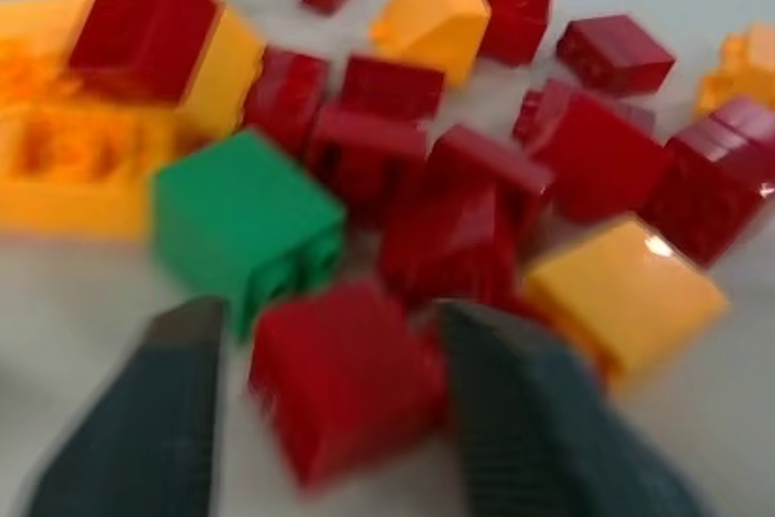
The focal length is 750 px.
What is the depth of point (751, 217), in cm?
19.9
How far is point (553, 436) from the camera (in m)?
0.069
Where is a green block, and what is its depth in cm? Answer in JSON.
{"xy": [249, 231], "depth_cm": 17.3}
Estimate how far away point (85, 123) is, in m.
0.201
